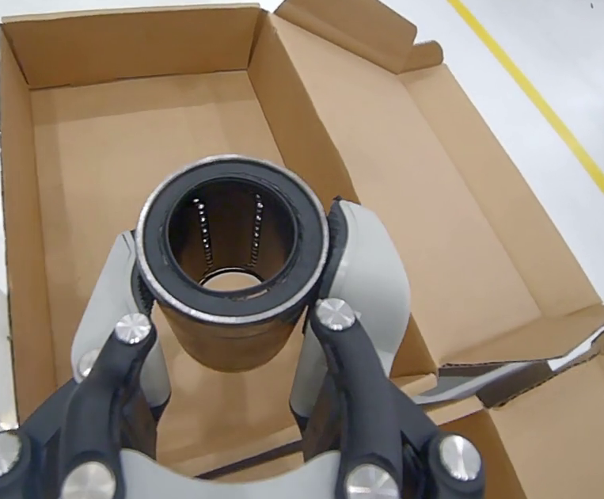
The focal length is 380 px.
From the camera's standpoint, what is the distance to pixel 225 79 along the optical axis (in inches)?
14.03

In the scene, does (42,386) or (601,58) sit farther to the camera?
(601,58)

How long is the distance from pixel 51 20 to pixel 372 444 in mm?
342

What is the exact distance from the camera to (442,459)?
0.074 metres

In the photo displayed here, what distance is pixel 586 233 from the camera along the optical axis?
4.604 ft

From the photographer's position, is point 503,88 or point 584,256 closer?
point 584,256

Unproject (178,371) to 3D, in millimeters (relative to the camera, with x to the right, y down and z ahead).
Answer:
(-82, 80, 243)

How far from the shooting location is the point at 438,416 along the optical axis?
212 mm

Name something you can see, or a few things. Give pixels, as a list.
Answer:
- bearing (227,339)

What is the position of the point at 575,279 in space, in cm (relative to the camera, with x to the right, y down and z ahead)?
(25.8, 2.8, 38.7)

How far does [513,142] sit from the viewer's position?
4.906 ft

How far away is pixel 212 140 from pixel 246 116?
44 mm

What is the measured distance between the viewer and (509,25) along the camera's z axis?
1.955 meters

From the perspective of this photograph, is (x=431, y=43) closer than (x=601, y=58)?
Yes

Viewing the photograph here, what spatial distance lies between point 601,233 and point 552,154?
0.345 meters

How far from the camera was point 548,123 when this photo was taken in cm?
163.9

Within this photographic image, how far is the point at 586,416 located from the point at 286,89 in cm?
33.7

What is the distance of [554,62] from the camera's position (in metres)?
1.931
